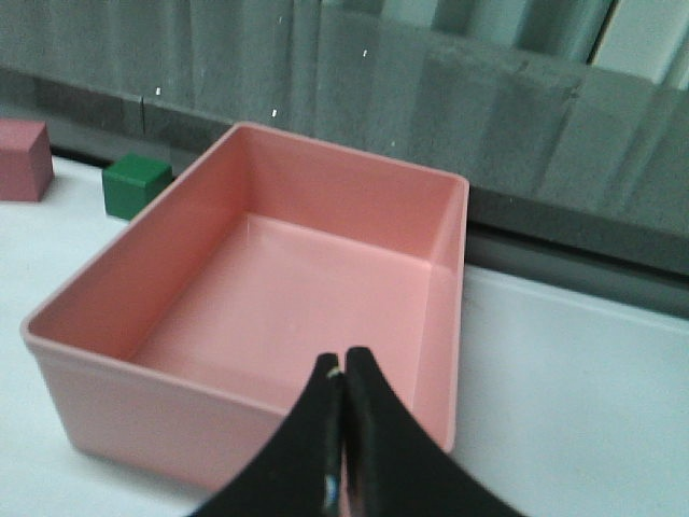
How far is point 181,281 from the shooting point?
46.6 cm

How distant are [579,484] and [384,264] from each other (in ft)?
0.858

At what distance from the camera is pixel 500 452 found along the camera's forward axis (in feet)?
1.284

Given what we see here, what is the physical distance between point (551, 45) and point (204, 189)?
2.866 feet

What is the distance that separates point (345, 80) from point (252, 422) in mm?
556

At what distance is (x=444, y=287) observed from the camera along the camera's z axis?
17.47 inches

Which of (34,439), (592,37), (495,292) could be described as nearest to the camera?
(34,439)

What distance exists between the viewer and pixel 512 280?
1.879 ft

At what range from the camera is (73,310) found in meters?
0.328

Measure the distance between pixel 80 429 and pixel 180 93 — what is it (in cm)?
38.6

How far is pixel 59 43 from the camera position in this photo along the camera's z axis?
0.642 meters

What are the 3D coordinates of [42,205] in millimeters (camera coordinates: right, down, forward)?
(-306, -42, 548)

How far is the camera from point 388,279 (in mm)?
534

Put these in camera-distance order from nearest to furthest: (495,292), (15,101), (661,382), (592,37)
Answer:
(661,382) → (495,292) → (15,101) → (592,37)

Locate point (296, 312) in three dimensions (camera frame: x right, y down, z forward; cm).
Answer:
(-4.0, 6.0, 47.2)

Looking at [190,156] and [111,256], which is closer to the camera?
[111,256]

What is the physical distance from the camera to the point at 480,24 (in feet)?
3.577

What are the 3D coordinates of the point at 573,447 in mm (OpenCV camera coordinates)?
(176, 153, 405)

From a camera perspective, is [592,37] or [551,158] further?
[592,37]

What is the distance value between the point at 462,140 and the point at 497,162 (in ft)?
0.187

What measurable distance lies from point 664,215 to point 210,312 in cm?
45.7

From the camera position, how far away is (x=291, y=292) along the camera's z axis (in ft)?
1.622

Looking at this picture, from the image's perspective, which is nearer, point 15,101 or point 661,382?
point 661,382
